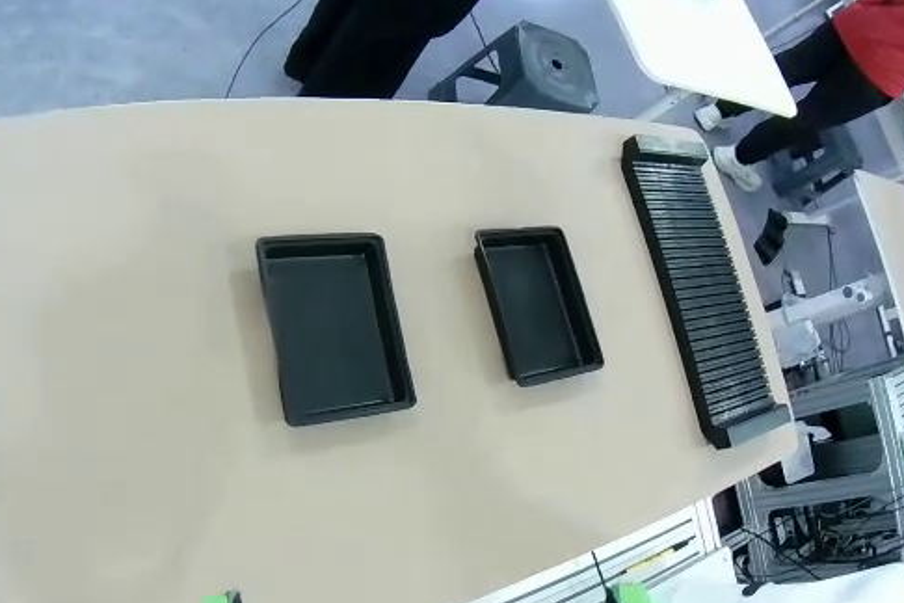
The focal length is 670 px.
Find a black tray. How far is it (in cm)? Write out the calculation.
Pixel: (326, 283)
Edge pixels: (274, 334), (396, 312)
Span in the image = sqrt((396 - 274)^2 + (334 - 312)^2) = 124 px
Physical span ≈ 12.9 cm
Distance = focal length * physical span / span in the image = 670 * 12.9 / 124 = 69.7 cm
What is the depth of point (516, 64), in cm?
158.3
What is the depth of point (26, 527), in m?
0.511
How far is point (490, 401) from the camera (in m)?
0.759
